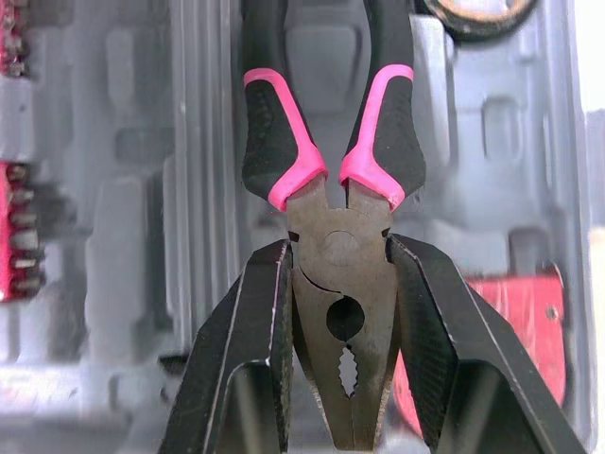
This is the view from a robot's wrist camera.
> Tell me the distance between the point at <177, 22> and the pink-and-black pliers @ <304, 166>.
7.5 cm
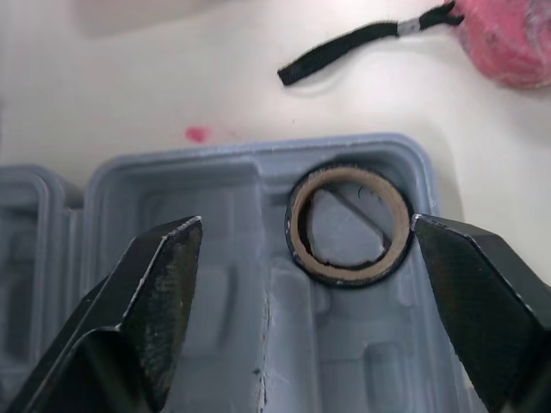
> Tell me the distance between the tape roll @ <344, 274> and the point at <151, 236>.
6.6 cm
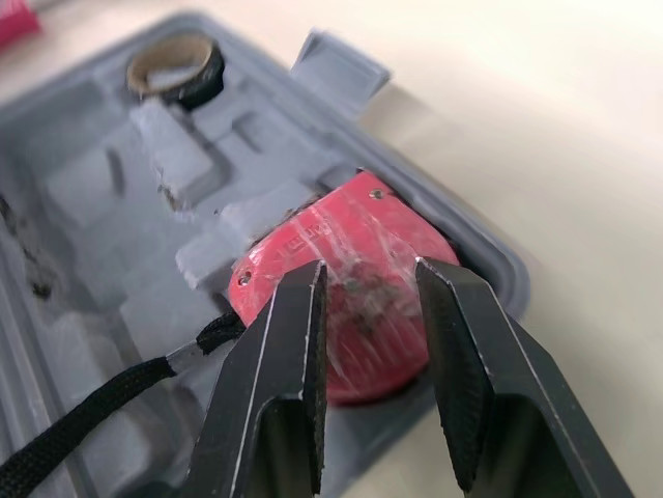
> Tell me the distance between the point at <249, 299> and the tape roll @ <176, 72>.
12.6 cm
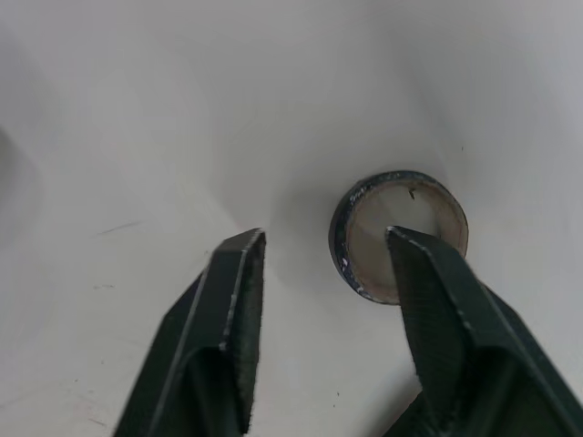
> Tell me the distance between the point at <163, 248> and the point at <234, 216>.
2.3 cm
